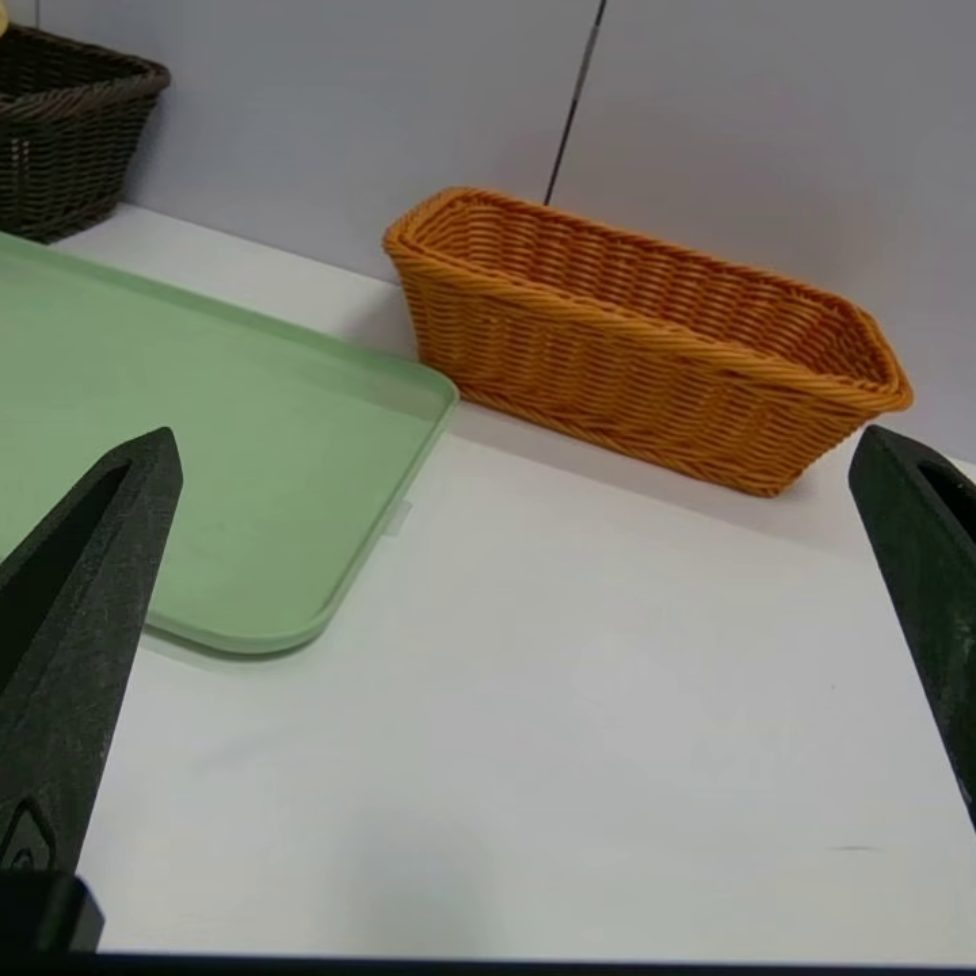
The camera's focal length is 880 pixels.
Question: Does the part of the orange basket seen at (662, 350) fall inside the right half of the frame?
Answer: yes

Question: In a horizontally flipped, selfie-style version of this photo, is the orange basket seen at (662, 350) on the right or left?
Answer: left

